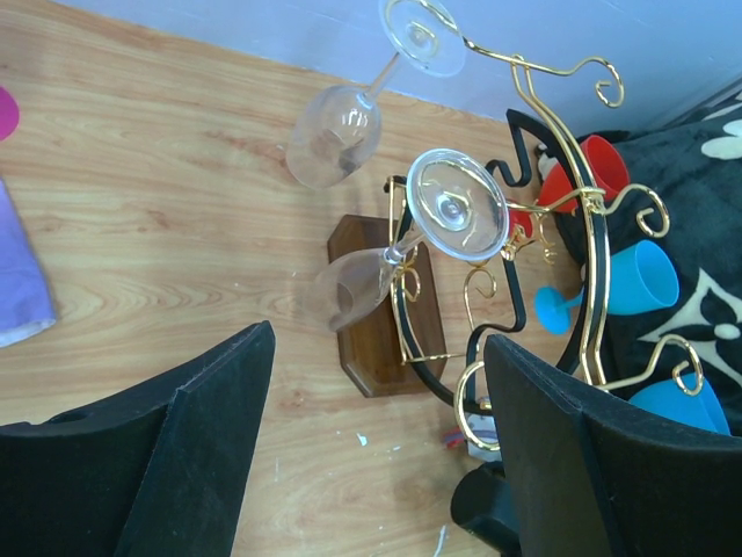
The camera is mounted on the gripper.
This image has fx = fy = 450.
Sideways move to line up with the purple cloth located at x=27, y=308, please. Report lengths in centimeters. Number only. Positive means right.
-27.7
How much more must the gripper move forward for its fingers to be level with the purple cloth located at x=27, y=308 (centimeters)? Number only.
12.2
